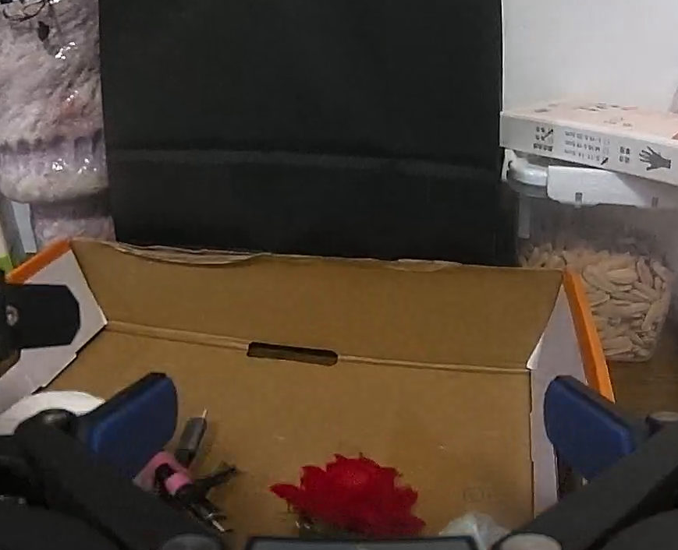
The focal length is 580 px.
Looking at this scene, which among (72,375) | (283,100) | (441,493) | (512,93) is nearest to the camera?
(441,493)

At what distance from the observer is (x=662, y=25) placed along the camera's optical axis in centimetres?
32.0

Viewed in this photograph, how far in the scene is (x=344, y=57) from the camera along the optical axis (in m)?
0.286

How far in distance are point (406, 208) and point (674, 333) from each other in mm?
206

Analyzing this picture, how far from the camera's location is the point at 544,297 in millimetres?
300

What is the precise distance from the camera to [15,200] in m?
0.376

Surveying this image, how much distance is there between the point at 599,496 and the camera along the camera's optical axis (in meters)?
0.066

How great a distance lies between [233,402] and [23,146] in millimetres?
227

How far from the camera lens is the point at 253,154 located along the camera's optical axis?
1.069 feet

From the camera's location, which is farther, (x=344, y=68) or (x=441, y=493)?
(x=344, y=68)

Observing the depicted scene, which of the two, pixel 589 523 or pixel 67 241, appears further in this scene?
pixel 67 241

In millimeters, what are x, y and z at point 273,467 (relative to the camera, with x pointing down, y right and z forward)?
(94, -32, 272)

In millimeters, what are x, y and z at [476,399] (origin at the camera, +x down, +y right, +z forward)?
(69, 75, 309)

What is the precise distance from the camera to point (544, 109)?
12.54 inches

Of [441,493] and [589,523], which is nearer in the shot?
[589,523]

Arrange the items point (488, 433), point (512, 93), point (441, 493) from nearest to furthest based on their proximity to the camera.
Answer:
point (441, 493) → point (488, 433) → point (512, 93)

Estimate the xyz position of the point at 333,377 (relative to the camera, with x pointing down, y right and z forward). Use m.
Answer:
(0.060, -0.003, 0.335)

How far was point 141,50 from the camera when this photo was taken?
32.1 cm

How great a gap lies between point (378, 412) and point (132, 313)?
0.185m

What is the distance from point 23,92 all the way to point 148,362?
0.658 ft

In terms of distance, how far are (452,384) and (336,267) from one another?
9.3cm

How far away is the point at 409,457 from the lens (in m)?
0.273

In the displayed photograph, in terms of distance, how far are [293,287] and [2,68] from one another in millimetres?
252
